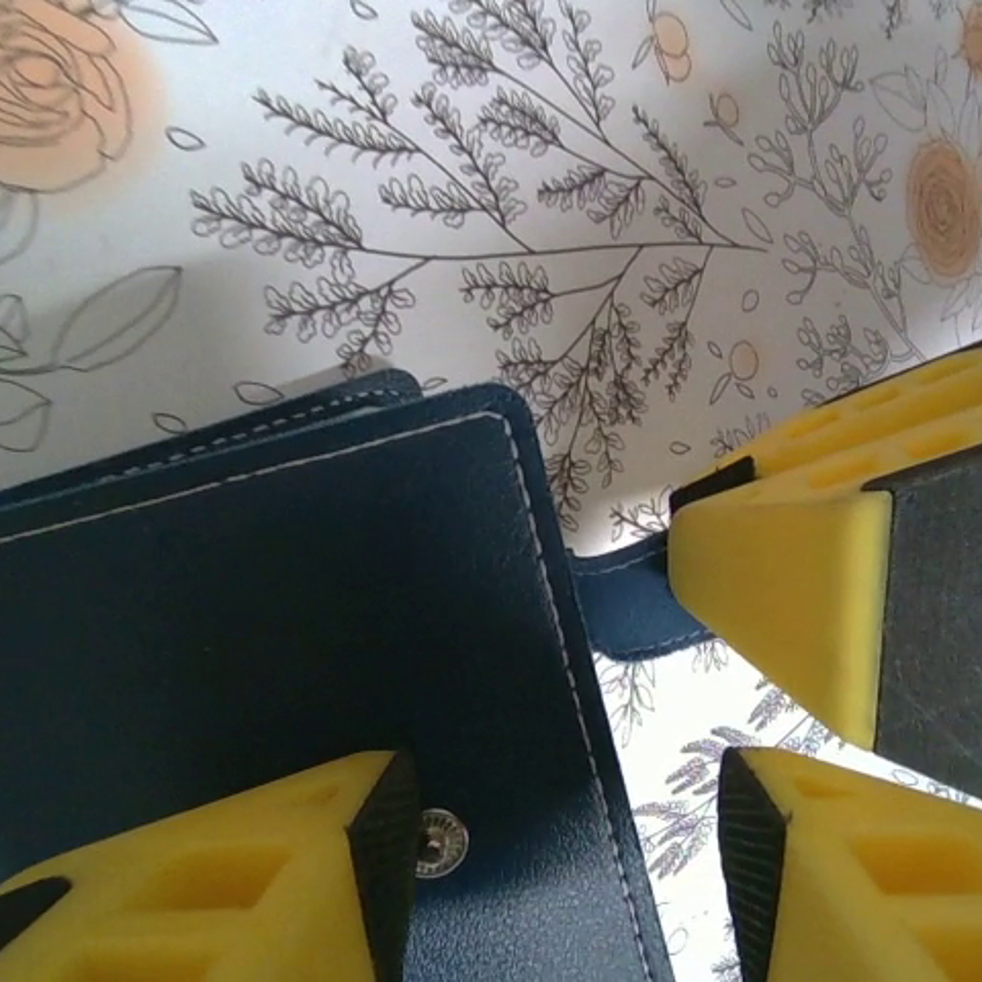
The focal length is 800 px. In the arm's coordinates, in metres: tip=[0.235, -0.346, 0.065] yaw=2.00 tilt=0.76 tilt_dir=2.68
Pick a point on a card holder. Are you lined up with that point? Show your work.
Card holder: at (134, 639)
Where the gripper would land if lowered vertically: (537, 769)
Offset right in the image ≈ -0.042 m
Offset up in the image ≈ 0.018 m
Image right, in the arm's axes = (cos(yaw), sin(yaw)) = (cos(2.00), sin(2.00)) = (-0.416, 0.909)
Image up, in the arm's axes = (-sin(yaw), cos(yaw)) = (-0.909, -0.416)
Move = offset right × image right + offset up × image up = -0.042 × (-0.416, 0.909) + 0.018 × (-0.909, -0.416) = (0.001, -0.046) m
New position = tip + move = (0.235, -0.346) + (0.001, -0.046) = (0.236, -0.392) m
Length of the move = √(0.001² + (-0.046)²) = 0.046 m
Lined up (within 0.02 m)? 0.046 ≥ 0.02, so no
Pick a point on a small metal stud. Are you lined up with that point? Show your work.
Small metal stud: at (444, 837)
Where the gripper would land if lowered vertically: (537, 769)
Offset right in the image ≈ -0.009 m
Offset up in the image ≈ -0.010 m
Image right, in the arm's axes = (cos(yaw), sin(yaw)) = (cos(2.00), sin(2.00)) = (-0.416, 0.909)
Image up, in the arm's axes = (-sin(yaw), cos(yaw)) = (-0.909, -0.416)
Move = offset right × image right + offset up × image up = -0.009 × (-0.416, 0.909) + (-0.010) × (-0.909, -0.416) = (0.013, -0.004) m
New position = tip + move = (0.235, -0.346) + (0.013, -0.004) = (0.248, -0.350) m
Length of the move = √(0.013² + (-0.004)²) = 0.014 m
Lined up (within 0.02 m)? 0.014 < 0.02, so yes
